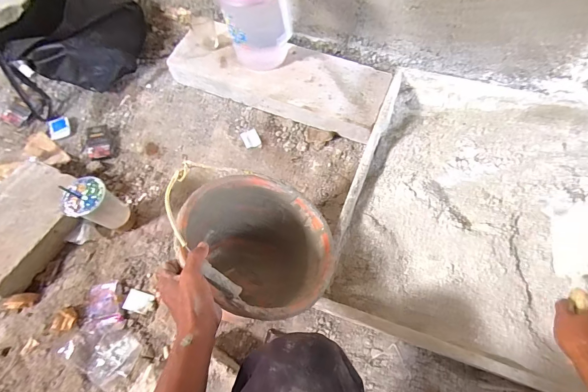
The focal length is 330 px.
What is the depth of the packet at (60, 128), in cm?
92.9
